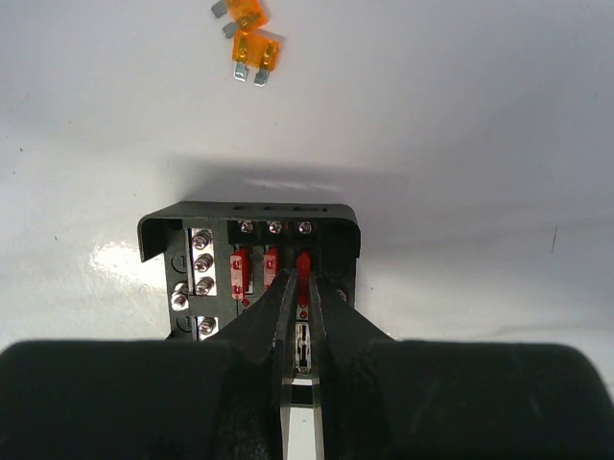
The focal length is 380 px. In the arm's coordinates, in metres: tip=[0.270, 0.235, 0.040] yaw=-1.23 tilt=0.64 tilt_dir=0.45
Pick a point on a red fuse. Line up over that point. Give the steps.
Red fuse: at (240, 259)
Going straight down, the gripper lands at: (295, 277)
Error right in the picture ≈ -0.024 m
Error up in the picture ≈ 0.005 m
Picture right, in the arm's axes = (cos(yaw), sin(yaw)) = (cos(-1.23), sin(-1.23)) = (0.334, -0.942)
Picture up, in the arm's axes = (-sin(yaw), cos(yaw)) = (0.942, 0.334)
Move = error right × picture right + error up × picture up = -0.024 × (0.334, -0.942) + 0.005 × (0.942, 0.334) = (-0.003, 0.024) m
Goal = tip + move = (0.270, 0.235) + (-0.003, 0.024) = (0.267, 0.259) m
Distance to move = √((-0.003)² + 0.024²) = 0.024 m
Lined up before moving (within 0.02 m)? 0.024 ≥ 0.02, so no
